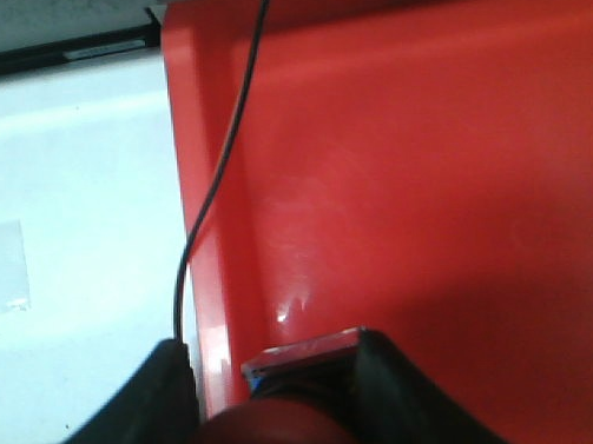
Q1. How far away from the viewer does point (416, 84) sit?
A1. 25.6 centimetres

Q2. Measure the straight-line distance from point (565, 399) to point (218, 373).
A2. 13.6 centimetres

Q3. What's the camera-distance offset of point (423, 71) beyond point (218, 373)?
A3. 4.2 centimetres

